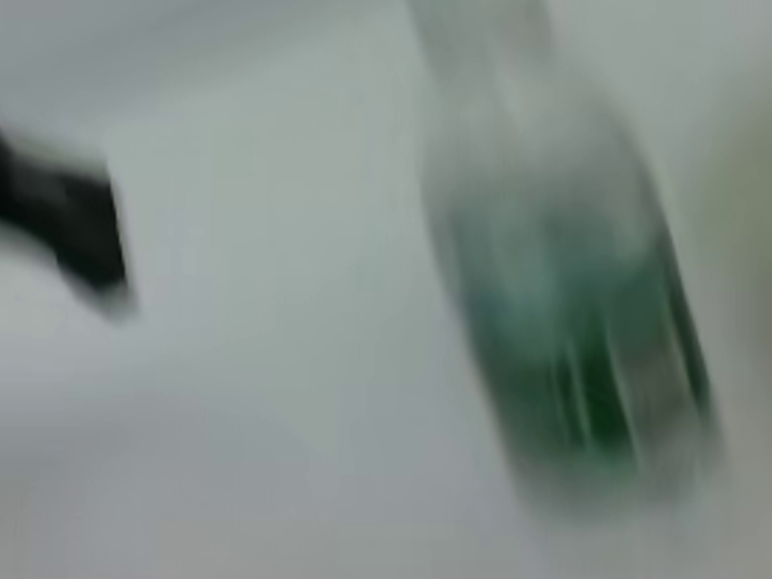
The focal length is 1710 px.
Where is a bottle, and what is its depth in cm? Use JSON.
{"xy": [566, 276], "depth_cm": 42.0}
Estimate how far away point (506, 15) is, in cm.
40.3
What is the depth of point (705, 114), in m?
0.698
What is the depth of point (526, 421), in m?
0.443
